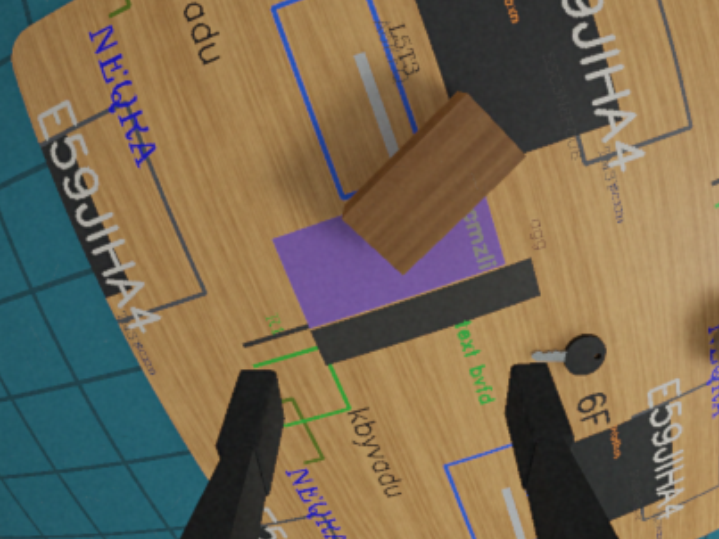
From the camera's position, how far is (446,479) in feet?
0.99

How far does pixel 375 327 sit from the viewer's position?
0.27 metres

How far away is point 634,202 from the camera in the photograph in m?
0.24

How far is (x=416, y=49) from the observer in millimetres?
223

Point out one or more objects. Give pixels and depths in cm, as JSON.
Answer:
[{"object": "key", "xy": [577, 354], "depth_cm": 26.8}, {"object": "block", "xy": [432, 182], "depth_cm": 21.8}]

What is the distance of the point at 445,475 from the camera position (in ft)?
0.98

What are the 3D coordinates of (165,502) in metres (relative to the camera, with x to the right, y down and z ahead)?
(-0.122, 0.149, 0.317)

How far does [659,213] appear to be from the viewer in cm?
24.5

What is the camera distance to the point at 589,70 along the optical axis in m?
0.22

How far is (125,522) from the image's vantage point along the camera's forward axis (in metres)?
0.33

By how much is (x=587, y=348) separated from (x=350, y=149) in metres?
0.16

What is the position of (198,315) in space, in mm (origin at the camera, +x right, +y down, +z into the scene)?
(-80, 23, 268)
